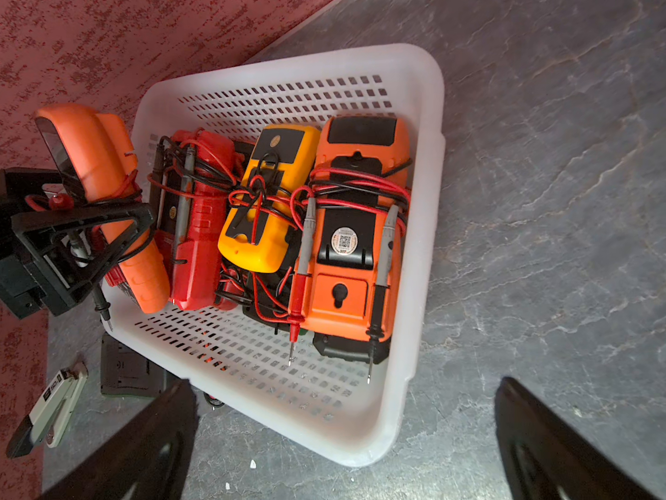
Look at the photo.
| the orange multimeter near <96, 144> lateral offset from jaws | 19 centimetres to the left |
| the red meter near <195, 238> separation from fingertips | 26 centimetres |
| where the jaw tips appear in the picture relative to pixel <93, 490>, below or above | above |
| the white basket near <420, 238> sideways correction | 5 centimetres to the right |
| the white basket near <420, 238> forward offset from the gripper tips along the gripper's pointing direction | 10 centimetres |
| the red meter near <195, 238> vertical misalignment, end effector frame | 6 centimetres down |
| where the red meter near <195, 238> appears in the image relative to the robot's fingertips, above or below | above |
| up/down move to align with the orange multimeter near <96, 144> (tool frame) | 3 centimetres up |
